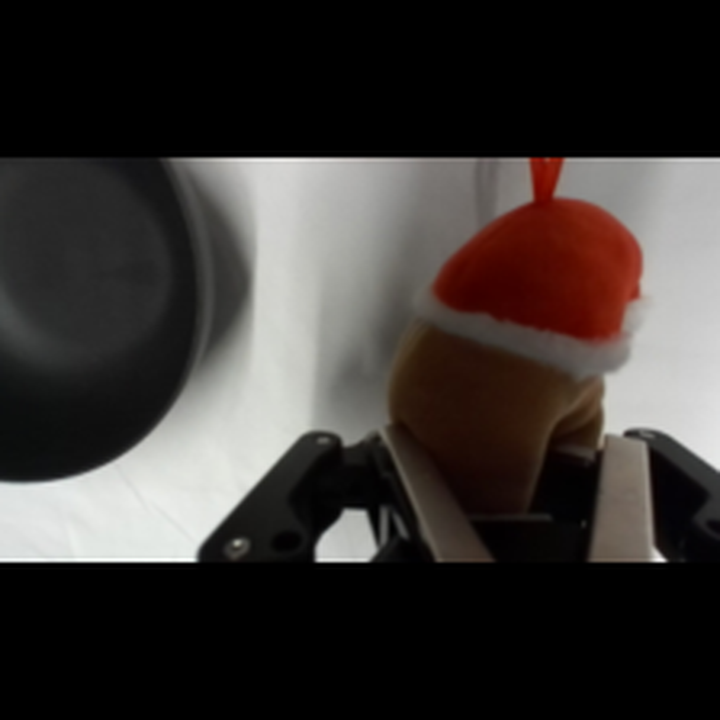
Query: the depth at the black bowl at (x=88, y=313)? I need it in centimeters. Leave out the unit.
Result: 19.7
